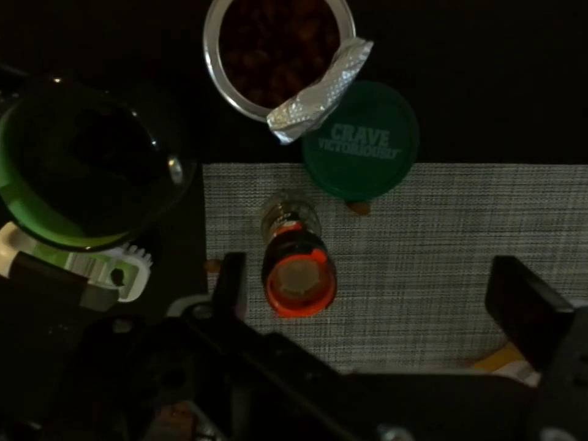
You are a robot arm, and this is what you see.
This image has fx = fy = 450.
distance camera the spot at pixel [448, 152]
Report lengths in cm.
34.2
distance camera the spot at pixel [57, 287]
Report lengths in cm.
29.0
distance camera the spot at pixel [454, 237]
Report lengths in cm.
36.6
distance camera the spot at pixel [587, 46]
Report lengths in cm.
32.4
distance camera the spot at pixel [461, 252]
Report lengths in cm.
37.1
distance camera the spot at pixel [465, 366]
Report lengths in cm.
40.9
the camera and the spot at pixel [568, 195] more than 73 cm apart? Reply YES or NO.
NO
